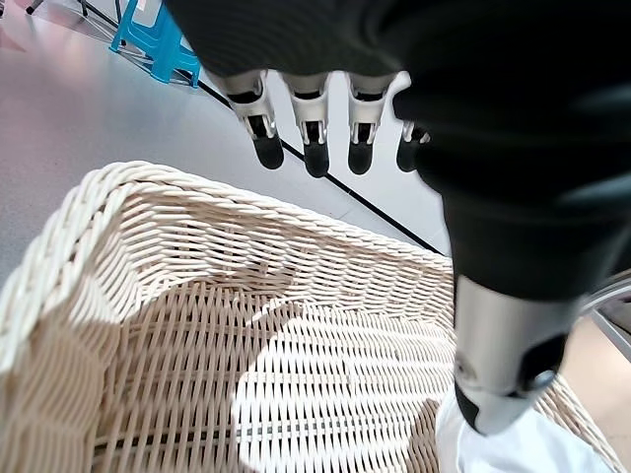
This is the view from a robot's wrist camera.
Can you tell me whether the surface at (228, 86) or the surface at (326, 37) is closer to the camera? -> the surface at (326, 37)
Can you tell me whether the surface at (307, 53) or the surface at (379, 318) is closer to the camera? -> the surface at (307, 53)
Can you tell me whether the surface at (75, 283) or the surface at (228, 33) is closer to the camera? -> the surface at (228, 33)
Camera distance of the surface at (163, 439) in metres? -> approximately 0.157 metres
